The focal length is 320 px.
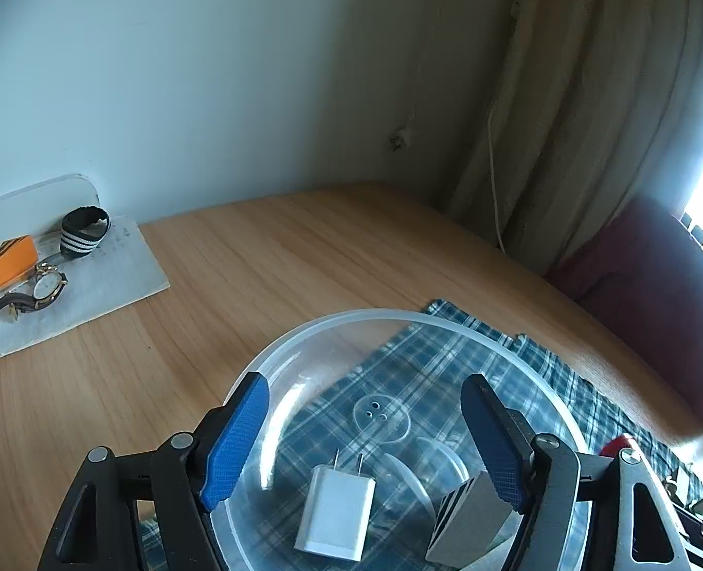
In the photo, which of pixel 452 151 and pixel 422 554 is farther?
pixel 452 151

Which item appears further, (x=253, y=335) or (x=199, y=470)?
(x=253, y=335)

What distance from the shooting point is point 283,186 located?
0.426 meters

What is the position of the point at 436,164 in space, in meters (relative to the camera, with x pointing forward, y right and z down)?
(0.634, 0.182, -0.263)

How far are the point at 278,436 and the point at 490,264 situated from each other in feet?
1.247

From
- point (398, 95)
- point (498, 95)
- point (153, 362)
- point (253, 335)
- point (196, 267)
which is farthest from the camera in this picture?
point (498, 95)

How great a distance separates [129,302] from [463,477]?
25.7 centimetres

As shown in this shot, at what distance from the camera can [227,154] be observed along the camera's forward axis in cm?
33.7

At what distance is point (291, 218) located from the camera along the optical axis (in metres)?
0.368

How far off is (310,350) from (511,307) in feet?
0.877

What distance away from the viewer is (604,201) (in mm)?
450

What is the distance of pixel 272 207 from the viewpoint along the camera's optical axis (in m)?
0.377

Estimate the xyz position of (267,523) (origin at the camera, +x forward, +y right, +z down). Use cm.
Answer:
(11.3, -4.1, 11.1)

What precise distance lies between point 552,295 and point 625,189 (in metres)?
0.292

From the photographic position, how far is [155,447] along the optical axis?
12.5 cm

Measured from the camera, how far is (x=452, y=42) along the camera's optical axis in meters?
0.440

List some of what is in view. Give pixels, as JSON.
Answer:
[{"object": "clear bowl", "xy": [310, 334]}]

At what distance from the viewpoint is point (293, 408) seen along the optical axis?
6.76 inches
